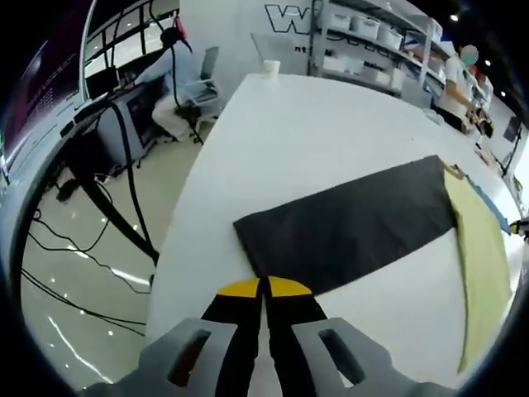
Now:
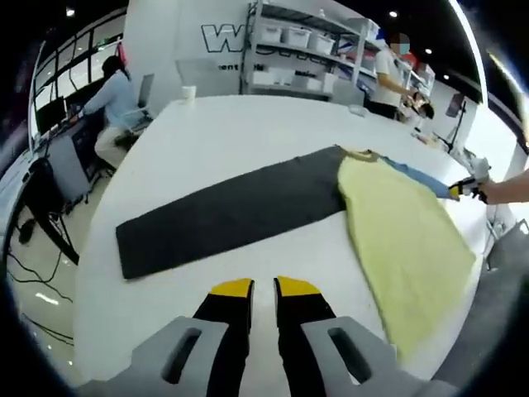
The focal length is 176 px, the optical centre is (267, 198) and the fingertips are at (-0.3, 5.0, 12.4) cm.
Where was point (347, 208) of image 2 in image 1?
[458, 225]
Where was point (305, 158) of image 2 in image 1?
[417, 164]
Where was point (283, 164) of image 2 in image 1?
[400, 168]
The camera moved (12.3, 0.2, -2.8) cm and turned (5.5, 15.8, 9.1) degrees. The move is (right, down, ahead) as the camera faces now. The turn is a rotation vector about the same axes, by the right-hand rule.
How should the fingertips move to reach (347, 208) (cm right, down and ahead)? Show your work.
Match in image 1: (458, 225)
Lens distortion: too large to triangulate
Depth by eye ≈ 23.9 cm
Right of the camera ≈ 11.7 cm
Down from the camera ≈ 1.6 cm
Offset = (right, down, depth) − fingertips = (11.7, 1.6, 23.9) − (-0.3, 5.0, 12.4) = (12.0, -3.4, 11.5) cm
Would the fingertips close on that exact spot? no
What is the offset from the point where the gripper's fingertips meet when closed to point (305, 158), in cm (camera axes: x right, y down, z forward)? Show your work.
Match in image 1: (417, 164)
Lens distortion: too large to triangulate
Depth by eye ≈ 33.2 cm
Right of the camera ≈ 7.3 cm
Down from the camera ≈ -7.8 cm
Offset = (right, down, depth) − fingertips = (7.3, -7.8, 33.2) − (-0.3, 5.0, 12.4) = (7.6, -12.8, 20.8) cm
Would the fingertips close on that exact spot? no
